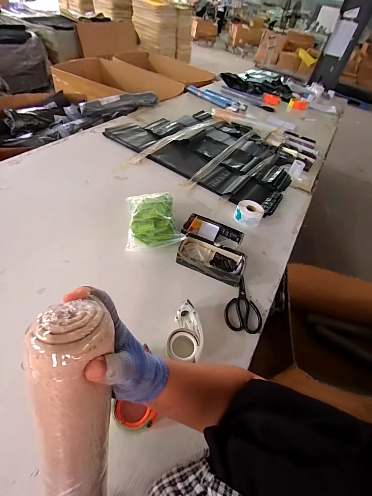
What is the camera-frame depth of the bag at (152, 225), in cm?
86.7
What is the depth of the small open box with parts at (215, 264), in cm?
81.1
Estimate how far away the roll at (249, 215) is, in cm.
98.1
